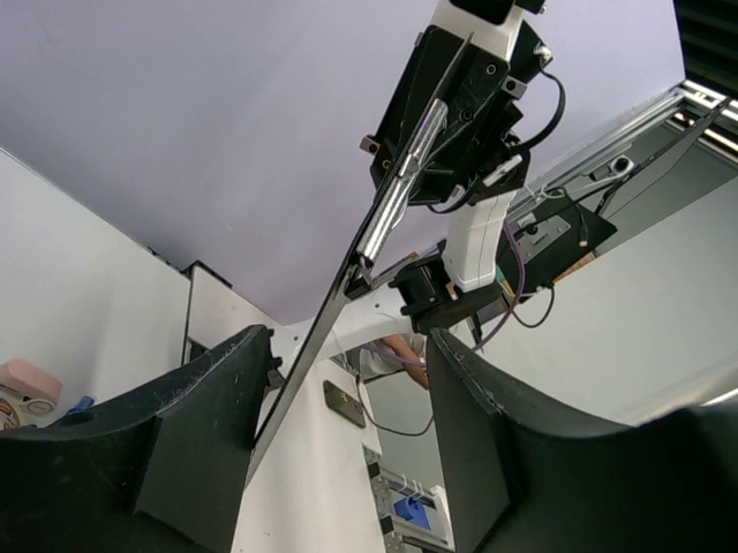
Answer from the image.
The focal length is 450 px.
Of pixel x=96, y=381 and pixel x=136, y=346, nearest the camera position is pixel x=96, y=381.
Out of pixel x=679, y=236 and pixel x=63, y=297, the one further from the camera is pixel x=679, y=236.
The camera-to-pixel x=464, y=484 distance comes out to 10 centimeters.
